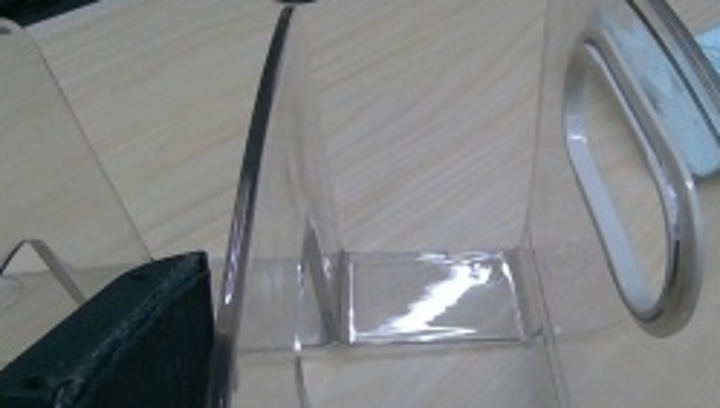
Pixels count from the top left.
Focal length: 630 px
The distance between the lens and the point at (67, 53) is 42.4 cm.
Measured from the camera, the point at (484, 39) is 39.7 cm away.
In this image, the depth of the point at (310, 394) is roughly 23.2 cm.
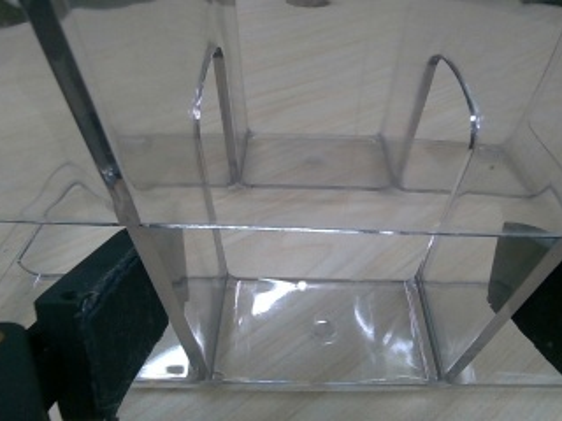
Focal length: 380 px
The distance between the lens and the point at (552, 404) is 12.2 cm.
Measured from the camera, the point at (246, 321) is 14.8 cm away.
In this image, the depth of the point at (139, 399) is roughly 12.0 cm.
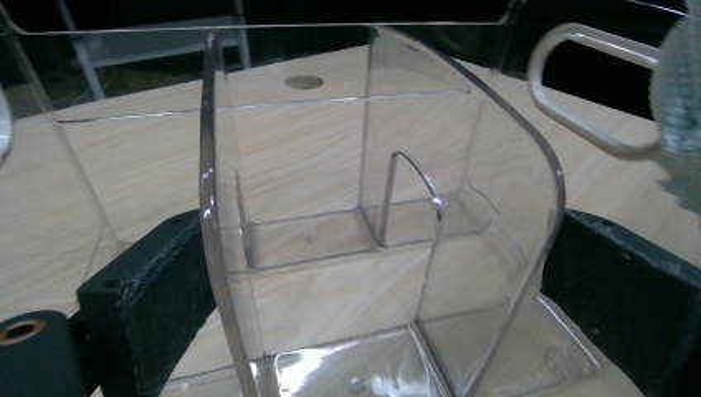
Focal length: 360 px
The distance between the lens and the point at (309, 260) is 21.9 cm.
Measured from the camera, the point at (404, 272) is 21.2 cm away.
In this image, the depth of the point at (305, 296) is roughly 20.1 cm.
